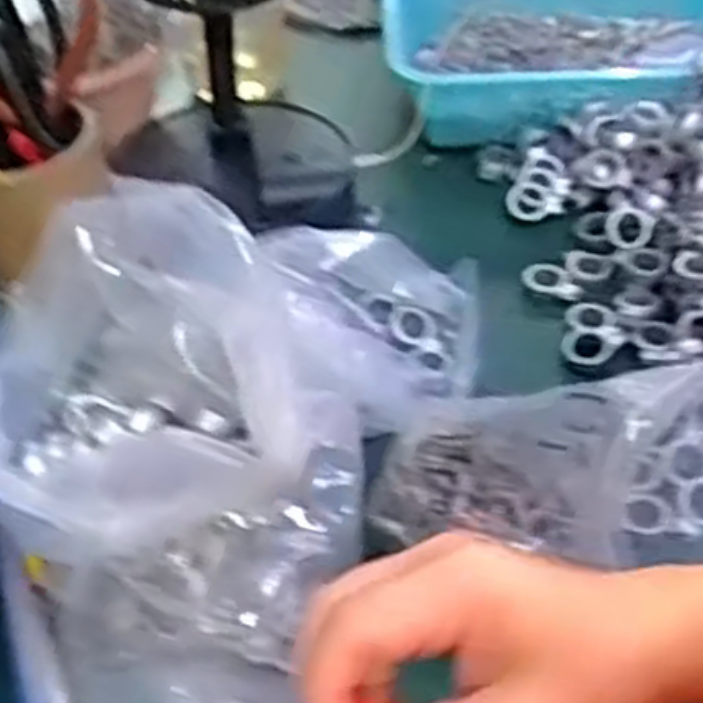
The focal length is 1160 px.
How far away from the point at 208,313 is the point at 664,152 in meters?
0.34

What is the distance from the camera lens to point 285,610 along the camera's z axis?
51.0 cm

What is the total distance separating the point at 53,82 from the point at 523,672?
20.16 inches

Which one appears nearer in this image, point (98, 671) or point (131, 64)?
point (98, 671)

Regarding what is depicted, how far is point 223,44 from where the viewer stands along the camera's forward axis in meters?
0.79

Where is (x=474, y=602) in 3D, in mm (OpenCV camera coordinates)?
(36, 74, 342)

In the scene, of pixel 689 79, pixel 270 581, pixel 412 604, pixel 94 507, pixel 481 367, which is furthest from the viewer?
pixel 689 79

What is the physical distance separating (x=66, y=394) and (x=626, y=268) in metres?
0.33

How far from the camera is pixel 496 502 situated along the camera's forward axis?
52.5 centimetres

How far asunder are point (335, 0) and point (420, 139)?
18.9 centimetres

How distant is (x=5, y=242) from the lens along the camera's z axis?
692 mm

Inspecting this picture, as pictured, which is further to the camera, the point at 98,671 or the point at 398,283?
the point at 398,283

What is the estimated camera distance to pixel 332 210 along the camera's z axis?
74.9 centimetres

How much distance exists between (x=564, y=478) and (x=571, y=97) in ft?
0.93

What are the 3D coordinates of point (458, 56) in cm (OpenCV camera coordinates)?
(7.3, -20.0, 79.3)

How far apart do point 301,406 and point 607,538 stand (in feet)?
0.53

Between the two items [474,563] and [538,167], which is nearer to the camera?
[474,563]

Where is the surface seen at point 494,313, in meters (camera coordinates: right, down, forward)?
(0.081, -0.022, 0.663)

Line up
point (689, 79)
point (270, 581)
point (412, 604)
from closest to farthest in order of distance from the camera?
point (412, 604) → point (270, 581) → point (689, 79)

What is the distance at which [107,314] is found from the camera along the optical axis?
58.5cm

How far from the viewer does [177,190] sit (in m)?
0.54

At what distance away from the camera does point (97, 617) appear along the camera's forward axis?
0.52 m

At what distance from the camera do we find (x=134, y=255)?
1.798ft
